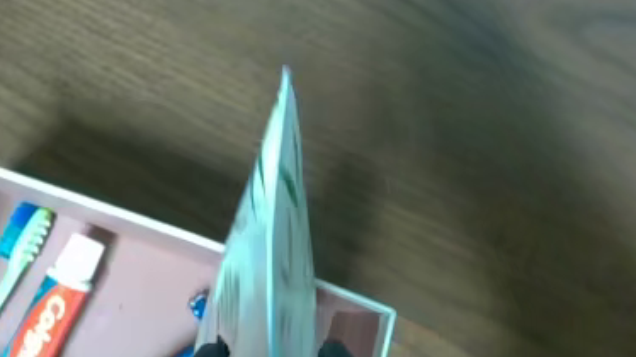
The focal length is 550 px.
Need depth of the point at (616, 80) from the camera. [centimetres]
35.9
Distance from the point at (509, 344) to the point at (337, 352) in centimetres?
24.8
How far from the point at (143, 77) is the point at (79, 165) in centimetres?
6.0
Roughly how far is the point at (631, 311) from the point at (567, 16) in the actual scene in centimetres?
18.3
